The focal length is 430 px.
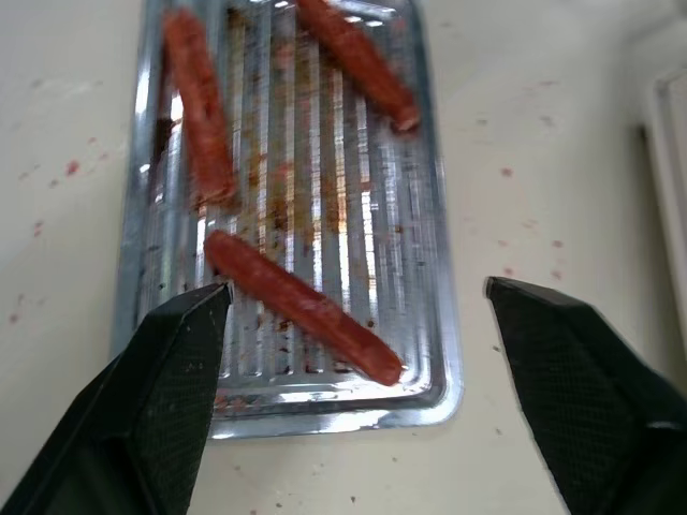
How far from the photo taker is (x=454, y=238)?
211mm

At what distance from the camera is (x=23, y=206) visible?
0.537ft

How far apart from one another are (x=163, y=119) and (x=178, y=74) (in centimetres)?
2.1

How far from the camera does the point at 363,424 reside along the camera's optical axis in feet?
0.563

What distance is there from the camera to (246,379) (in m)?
0.165

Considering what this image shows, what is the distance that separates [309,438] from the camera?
169 millimetres

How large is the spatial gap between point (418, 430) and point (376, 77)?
0.162m

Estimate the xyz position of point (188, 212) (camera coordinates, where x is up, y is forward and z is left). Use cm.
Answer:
(1.8, 17.4, 6.0)

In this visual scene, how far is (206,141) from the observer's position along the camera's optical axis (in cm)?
17.5

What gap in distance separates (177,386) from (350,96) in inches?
6.89

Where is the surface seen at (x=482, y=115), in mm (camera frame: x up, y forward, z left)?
(78, 235, -81)

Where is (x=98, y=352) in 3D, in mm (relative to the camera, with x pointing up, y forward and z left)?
(-36, 158, 88)

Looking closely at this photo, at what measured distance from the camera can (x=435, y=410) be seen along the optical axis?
18.0cm

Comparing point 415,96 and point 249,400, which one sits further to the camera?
point 415,96

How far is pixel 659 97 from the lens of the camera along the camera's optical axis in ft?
0.756

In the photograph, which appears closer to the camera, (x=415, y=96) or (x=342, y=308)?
(x=342, y=308)

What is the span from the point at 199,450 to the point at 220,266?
0.324ft

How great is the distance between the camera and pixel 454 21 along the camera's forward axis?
24.8cm

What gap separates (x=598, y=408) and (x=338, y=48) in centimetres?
19.1

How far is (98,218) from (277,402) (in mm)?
102

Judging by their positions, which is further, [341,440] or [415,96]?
[415,96]
